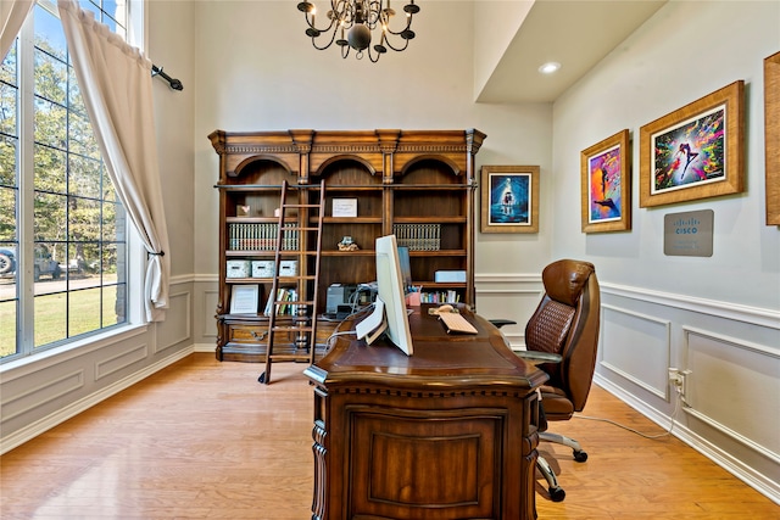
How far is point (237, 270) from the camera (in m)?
3.617
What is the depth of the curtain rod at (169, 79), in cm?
327.7
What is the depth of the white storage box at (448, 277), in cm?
357.0
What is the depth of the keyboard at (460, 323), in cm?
171.7
